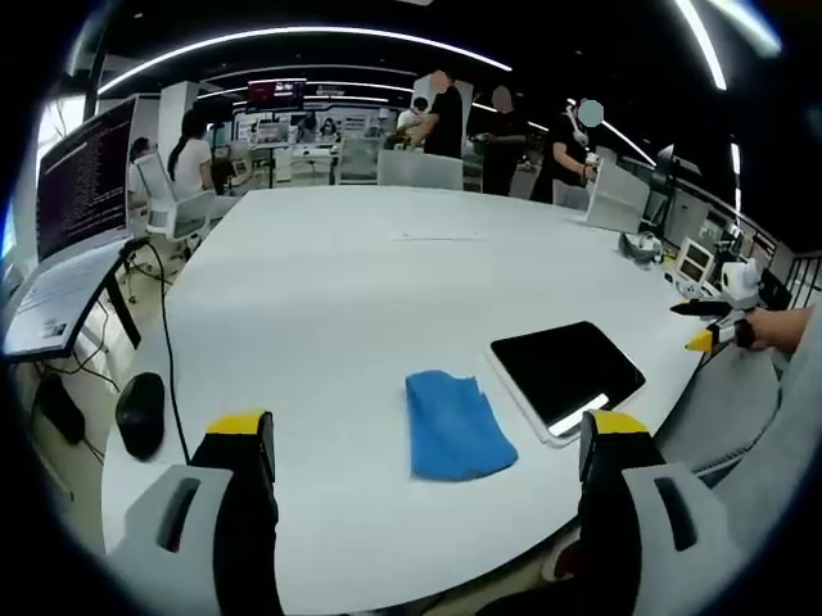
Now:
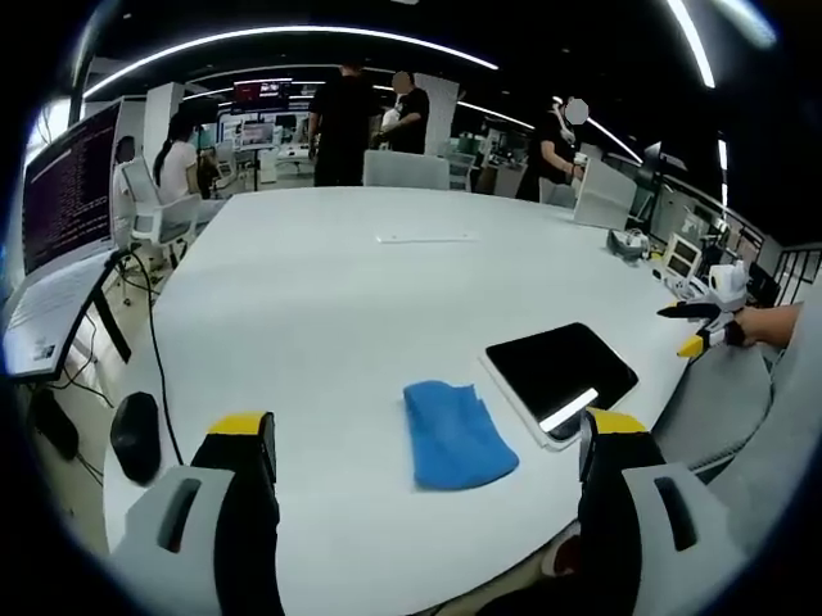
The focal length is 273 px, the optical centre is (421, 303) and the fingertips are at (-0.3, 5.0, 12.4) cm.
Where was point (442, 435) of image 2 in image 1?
[442, 426]
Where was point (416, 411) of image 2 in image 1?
[417, 401]
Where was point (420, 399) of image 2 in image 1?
[421, 389]
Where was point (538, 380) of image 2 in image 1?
[543, 377]
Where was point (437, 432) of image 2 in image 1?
[437, 422]
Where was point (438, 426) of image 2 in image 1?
[438, 417]
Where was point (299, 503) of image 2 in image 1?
[299, 491]
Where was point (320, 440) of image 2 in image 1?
[322, 429]
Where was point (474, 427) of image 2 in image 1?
[475, 419]
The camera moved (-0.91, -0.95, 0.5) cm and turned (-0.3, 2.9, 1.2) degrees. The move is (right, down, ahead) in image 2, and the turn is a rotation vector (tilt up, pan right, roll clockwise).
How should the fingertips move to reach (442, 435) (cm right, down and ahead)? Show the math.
Match in image 1: (442, 426)
Lens distortion: small
Corrected for the turn = (442, 426) rotated by (0.3, -2.9, -1.2) degrees = (431, 424)
Parallax in x = 431 - 442 = -11 px
Pixels from centre = 431 - 421 = 10 px
Depth = (focal length · move right - pixels from centre · move ahead) / parallax = (273 · (-0.91) - 10 · 0.5) / (-11) = (-248.43 - 5) / (-11) = -253.43 / (-11) = 23.0 cm
Right of the camera ≈ 1.9 cm
Down from the camera ≈ 12.3 cm
From the fingertips = (right, down, depth) - fingertips = (1.9, 12.3, 23.0) - (-0.3, 5.0, 12.4) = (2.2, 7.3, 10.6) cm
Would the fingertips close on that exact spot? no
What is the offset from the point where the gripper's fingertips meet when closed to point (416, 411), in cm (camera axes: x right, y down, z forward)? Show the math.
Match in image 1: (417, 401)
Lens distortion: too large to triangulate
Estimated depth ≈ 24.3 cm
Right of the camera ≈ -0.5 cm
Down from the camera ≈ 10.2 cm
From the fingertips = (right, down, depth) - fingertips = (-0.5, 10.2, 24.3) - (-0.3, 5.0, 12.4) = (-0.2, 5.2, 11.9) cm
Would the fingertips close on that exact spot? no
